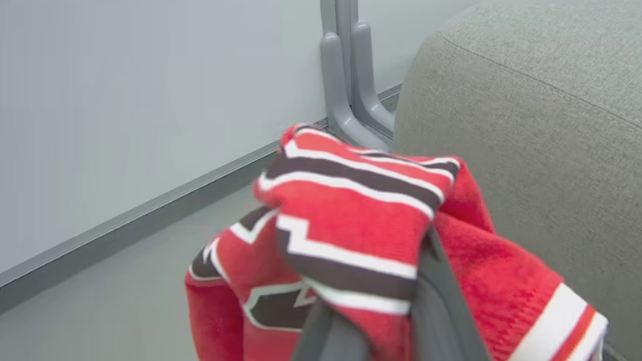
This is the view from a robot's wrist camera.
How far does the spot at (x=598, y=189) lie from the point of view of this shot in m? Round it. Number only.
0.30
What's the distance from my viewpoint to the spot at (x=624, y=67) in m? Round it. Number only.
0.31
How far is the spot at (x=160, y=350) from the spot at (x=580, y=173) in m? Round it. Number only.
0.53
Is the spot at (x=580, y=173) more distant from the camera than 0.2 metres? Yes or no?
Yes
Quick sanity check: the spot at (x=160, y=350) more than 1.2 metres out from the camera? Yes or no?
No
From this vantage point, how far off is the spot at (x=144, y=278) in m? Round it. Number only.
0.61
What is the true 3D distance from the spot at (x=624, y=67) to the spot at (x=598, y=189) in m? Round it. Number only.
0.11
